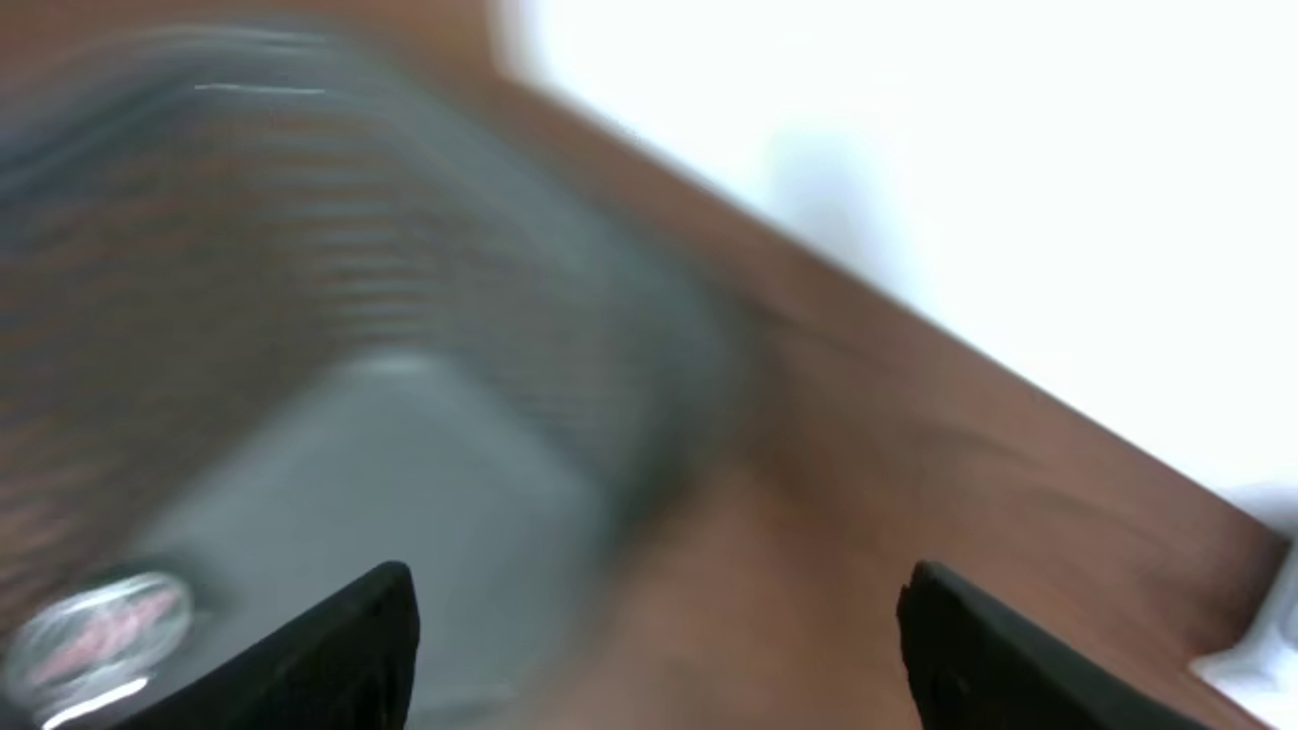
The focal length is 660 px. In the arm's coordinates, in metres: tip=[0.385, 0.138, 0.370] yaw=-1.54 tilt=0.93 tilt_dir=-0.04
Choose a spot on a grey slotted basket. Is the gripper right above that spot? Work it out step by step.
Grey slotted basket: pixel (276, 224)
Where the gripper would land: (598, 679)
Error right in the picture ≈ -0.194 m
Error up in the picture ≈ 0.225 m
Picture right, in the arm's axes = (cos(yaw), sin(yaw)) = (cos(-1.54), sin(-1.54)) = (0.031, -1.000)
Picture up, in the arm's axes = (-sin(yaw), cos(yaw)) = (1.000, 0.031)
Move = error right × picture right + error up × picture up = -0.194 × (0.031, -1.000) + 0.225 × (1.000, 0.031) = (0.219, 0.201) m
Goal = tip + move = (0.385, 0.138) + (0.219, 0.201) = (0.604, 0.339) m
Length of the move = √(0.219² + 0.201²) = 0.297 m
Lined up (within 0.02 m)? 0.297 ≥ 0.02, so no
